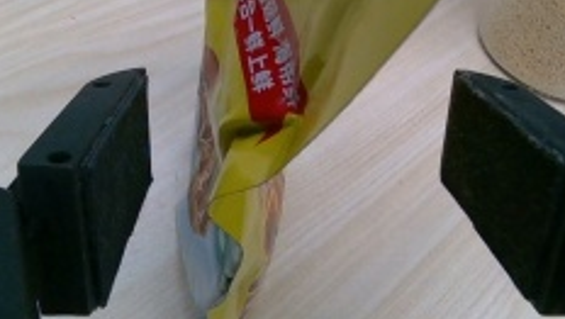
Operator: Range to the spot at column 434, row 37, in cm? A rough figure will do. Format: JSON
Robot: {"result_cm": 28}
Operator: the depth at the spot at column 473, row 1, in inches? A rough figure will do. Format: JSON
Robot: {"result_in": 12}
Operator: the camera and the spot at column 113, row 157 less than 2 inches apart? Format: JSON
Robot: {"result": false}
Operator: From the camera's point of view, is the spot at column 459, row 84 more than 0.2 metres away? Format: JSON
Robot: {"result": false}
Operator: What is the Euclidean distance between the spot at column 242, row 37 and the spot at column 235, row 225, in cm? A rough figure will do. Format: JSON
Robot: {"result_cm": 3}
